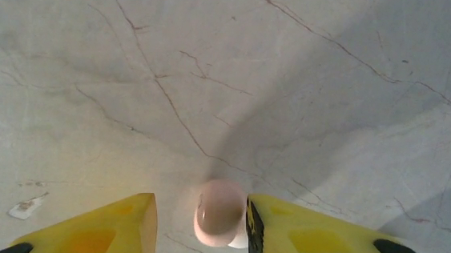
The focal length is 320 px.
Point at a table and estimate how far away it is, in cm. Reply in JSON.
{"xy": [185, 18], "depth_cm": 8.7}
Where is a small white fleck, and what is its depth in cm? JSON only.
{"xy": [26, 206], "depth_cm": 9.0}
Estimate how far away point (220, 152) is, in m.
0.102
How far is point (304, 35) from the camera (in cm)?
9.8
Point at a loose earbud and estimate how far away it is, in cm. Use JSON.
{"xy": [218, 213], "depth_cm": 9.8}
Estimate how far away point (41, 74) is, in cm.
8.1
